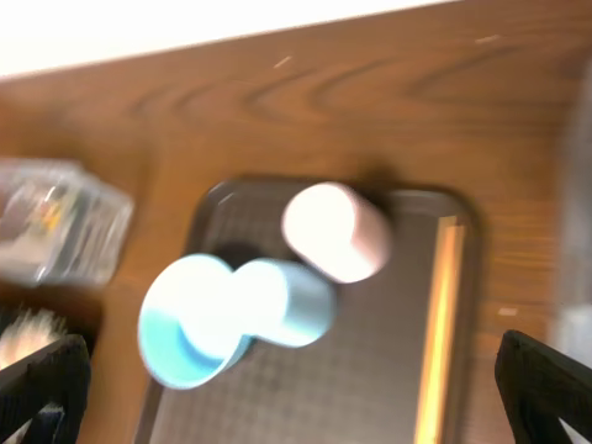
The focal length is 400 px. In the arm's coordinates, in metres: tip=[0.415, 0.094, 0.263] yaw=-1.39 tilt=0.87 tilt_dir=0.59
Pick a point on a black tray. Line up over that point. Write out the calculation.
Black tray: at (337, 390)
Spot straight below the gripper: (433, 365)
Gap right in the picture ~ -0.083 m
Gap up in the picture ~ -0.020 m
Picture right, in the arm's axes = (cos(yaw), sin(yaw)) = (cos(-1.39), sin(-1.39)) = (0.180, -0.984)
Picture up, in the arm's axes = (-sin(yaw), cos(yaw)) = (0.984, 0.180)
Move = gap right * picture right + gap up * picture up = -0.083 * (0.180, -0.984) + (-0.020) * (0.984, 0.180) = (-0.035, 0.078) m
New position = tip + move = (0.415, 0.094) + (-0.035, 0.078) = (0.380, 0.172) m
Length of the move = sqrt((-0.035)**2 + 0.078**2) = 0.085 m
Lined up to begin with (within 0.02 m)? 0.085 >= 0.02, so no
